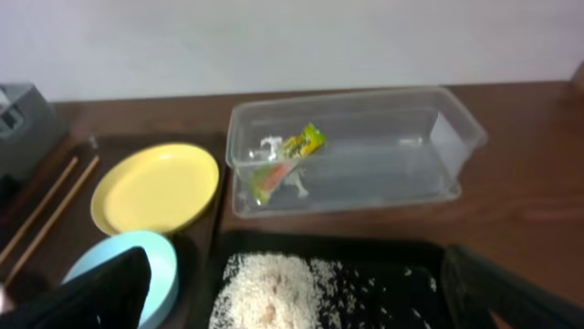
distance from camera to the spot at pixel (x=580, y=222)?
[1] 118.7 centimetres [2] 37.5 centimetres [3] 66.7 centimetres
[2] 37.5 centimetres

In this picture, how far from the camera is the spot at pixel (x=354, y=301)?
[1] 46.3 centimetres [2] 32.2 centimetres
[2] 32.2 centimetres

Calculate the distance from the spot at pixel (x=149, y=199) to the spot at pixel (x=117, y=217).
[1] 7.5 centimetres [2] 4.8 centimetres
[2] 4.8 centimetres

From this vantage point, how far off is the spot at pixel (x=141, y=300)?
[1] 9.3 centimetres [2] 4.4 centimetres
[1] 9.3 centimetres

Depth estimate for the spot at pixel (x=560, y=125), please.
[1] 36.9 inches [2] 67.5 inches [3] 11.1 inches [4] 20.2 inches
[4] 20.2 inches

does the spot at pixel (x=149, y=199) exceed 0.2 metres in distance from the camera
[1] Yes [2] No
[1] Yes

